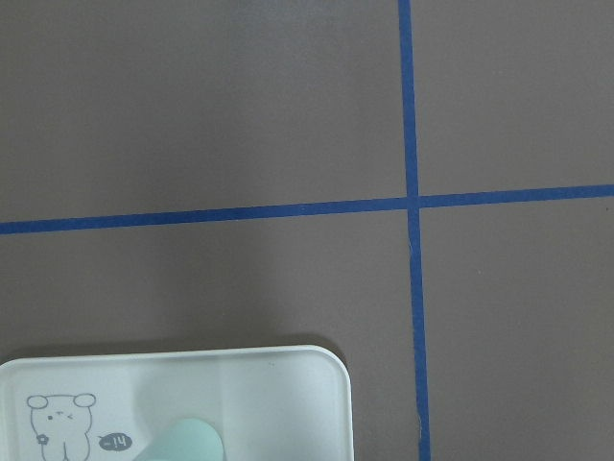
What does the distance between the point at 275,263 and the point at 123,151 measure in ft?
0.528

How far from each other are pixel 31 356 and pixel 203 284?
0.164m

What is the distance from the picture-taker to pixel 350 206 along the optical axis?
1.240 feet

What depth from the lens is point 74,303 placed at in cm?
38.2

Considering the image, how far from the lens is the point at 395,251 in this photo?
38.0 centimetres

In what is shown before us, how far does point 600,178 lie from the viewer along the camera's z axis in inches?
14.81

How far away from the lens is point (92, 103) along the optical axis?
37.4cm

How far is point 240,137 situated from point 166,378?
0.217 m

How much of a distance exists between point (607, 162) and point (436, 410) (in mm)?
258

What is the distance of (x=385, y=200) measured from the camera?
378 millimetres

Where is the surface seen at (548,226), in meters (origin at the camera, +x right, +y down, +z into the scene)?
(0.206, -0.002, 0.378)

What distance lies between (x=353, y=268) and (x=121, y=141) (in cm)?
22.5

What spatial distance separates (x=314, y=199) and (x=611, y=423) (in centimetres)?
32.7

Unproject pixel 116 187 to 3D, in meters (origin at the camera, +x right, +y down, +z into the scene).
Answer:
(-0.162, -0.035, 0.377)

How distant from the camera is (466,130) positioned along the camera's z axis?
1.228 ft

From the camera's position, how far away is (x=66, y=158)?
0.376m

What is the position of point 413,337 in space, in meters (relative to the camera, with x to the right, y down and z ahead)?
(0.092, 0.094, 0.383)

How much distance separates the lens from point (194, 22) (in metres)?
0.370
